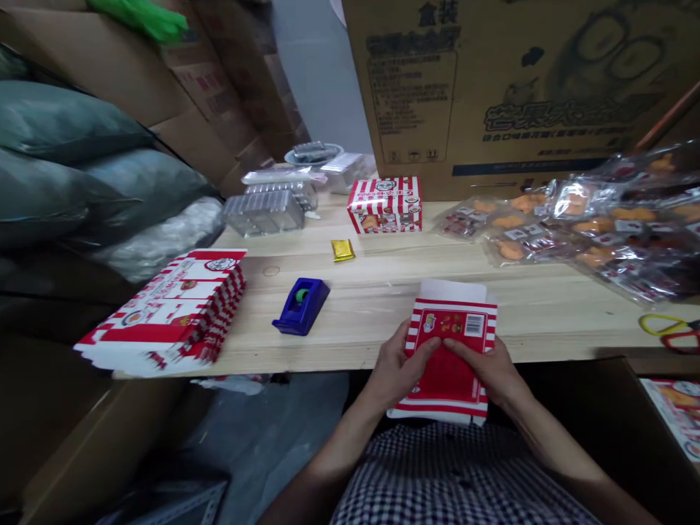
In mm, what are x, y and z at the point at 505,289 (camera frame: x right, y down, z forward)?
(363, 85, 481)

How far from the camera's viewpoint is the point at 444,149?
590 millimetres

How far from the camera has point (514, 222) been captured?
56.6 cm

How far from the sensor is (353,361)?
1.485 ft

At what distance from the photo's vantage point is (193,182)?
1.00 meters

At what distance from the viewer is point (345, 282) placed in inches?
23.72

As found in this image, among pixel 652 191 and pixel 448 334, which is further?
pixel 652 191

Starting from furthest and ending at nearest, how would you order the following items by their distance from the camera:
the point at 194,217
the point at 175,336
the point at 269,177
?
the point at 194,217, the point at 269,177, the point at 175,336

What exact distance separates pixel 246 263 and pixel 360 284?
14.33 inches

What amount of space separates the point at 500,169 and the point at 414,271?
494 mm

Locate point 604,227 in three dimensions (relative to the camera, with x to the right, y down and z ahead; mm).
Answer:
(629, -116, 458)

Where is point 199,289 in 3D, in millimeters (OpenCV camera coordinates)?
(-279, 70, 502)

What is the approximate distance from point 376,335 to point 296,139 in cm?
186.6

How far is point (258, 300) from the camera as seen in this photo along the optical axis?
0.63 meters

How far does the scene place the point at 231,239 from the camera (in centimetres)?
83.7

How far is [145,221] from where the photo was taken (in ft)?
2.86

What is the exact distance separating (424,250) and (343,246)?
0.23m

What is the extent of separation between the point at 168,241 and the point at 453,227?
38.79 inches

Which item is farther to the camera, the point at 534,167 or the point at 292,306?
the point at 534,167

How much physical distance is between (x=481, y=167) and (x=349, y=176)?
467 millimetres

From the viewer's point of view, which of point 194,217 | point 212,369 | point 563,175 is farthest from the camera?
point 194,217

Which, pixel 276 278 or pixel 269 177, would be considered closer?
pixel 276 278

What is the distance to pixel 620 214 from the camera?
442 mm
